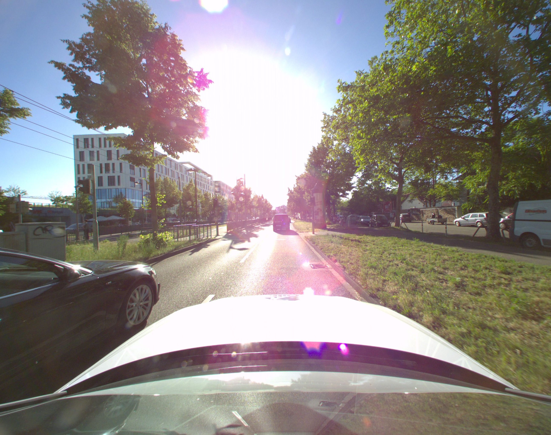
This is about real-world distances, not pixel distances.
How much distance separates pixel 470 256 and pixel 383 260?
234 cm

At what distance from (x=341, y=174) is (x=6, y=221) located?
153 feet

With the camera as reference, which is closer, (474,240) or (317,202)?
(474,240)

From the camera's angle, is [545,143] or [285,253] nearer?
[285,253]

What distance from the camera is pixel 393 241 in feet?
31.8

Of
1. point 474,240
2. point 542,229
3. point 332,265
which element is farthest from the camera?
point 474,240

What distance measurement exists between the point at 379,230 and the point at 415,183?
20809 millimetres

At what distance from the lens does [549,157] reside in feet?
59.0

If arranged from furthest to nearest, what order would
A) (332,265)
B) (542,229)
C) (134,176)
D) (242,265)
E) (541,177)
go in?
(134,176), (541,177), (542,229), (242,265), (332,265)

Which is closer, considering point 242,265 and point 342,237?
point 242,265

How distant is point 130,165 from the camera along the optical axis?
8.36 meters

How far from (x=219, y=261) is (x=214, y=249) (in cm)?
297

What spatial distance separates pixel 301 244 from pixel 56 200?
90565 mm

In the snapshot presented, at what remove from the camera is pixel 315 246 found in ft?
32.8

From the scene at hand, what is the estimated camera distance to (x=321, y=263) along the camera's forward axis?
707cm

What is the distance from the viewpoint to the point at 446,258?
5.75 meters

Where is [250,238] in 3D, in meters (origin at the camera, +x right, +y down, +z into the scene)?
(-2.20, 1.63, 15.61)

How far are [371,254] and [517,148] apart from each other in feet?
72.4

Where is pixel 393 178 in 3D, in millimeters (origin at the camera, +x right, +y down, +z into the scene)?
(11245, -3694, 20323)

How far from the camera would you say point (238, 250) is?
9993mm

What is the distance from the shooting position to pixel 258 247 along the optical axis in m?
10.8

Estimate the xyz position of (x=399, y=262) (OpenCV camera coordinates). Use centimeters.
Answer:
(338, 128, 581)

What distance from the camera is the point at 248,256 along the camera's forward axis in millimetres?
8505
